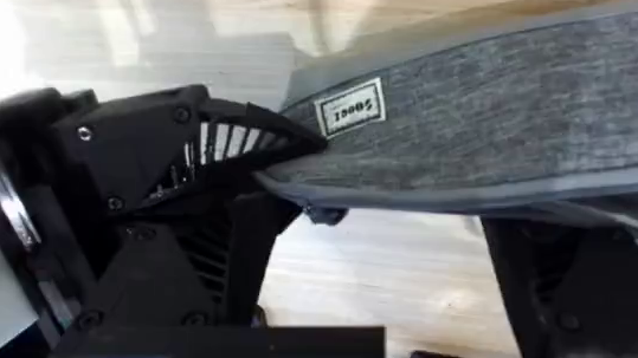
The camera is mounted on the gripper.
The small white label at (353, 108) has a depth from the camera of 20.5 centimeters.
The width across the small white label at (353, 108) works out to 1.9 centimeters.
